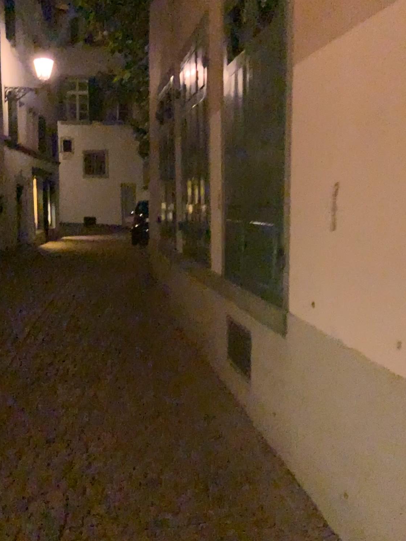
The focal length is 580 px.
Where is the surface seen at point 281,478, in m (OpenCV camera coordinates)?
(0.42, 1.10, 3.08)

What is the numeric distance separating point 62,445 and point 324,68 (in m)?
2.60

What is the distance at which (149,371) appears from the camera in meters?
4.71

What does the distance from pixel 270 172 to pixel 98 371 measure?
225 centimetres

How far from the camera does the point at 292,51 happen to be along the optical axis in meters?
3.04

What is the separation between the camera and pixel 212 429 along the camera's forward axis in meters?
3.71

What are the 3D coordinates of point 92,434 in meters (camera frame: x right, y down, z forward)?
(-0.69, 1.03, 3.69)

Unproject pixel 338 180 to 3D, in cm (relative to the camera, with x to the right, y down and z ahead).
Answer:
(59, -39, 250)

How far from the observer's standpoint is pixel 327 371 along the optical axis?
8.81 feet

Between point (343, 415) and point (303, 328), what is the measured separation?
60 cm

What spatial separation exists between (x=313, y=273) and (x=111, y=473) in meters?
1.55

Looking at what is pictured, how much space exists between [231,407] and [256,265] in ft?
3.37

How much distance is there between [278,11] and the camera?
3290mm

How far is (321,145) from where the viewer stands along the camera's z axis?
2665mm

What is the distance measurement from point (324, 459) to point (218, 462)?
29.1 inches

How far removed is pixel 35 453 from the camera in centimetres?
346

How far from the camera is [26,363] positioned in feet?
16.1

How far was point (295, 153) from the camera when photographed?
10.1ft
